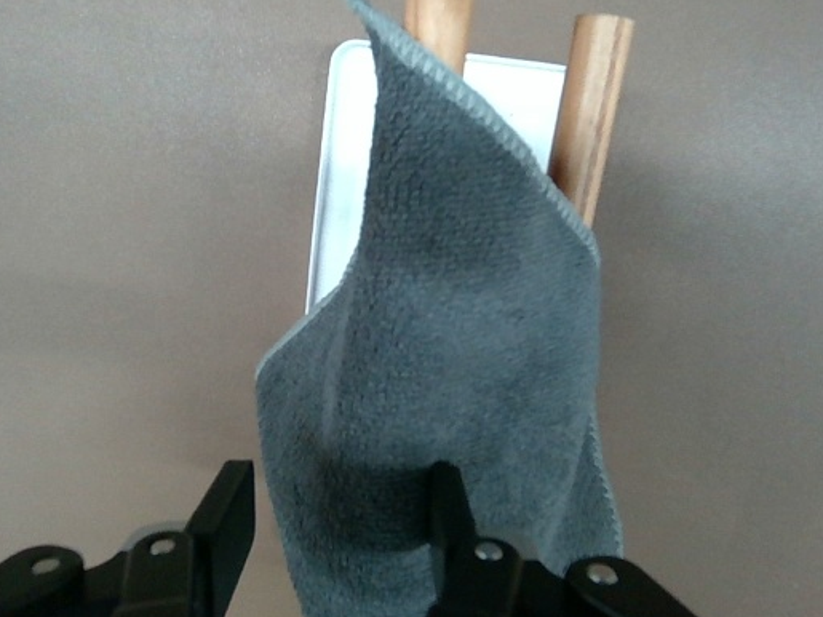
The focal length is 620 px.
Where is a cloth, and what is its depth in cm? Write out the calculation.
Position in the image: (453, 349)
Endpoints: (289, 334), (598, 309)
Span in pixels = √((598 - 289)² + (334 - 309)²) = 310 px
Actual span ≈ 7.8 cm
Distance from the camera = focal length × actual span / span in pixels = 620 × 7.8 / 310 = 15.6 cm
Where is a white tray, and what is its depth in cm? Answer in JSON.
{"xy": [520, 87], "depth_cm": 25.5}
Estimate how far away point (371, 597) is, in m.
0.160
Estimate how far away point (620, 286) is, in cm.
27.7
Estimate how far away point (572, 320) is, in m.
0.154
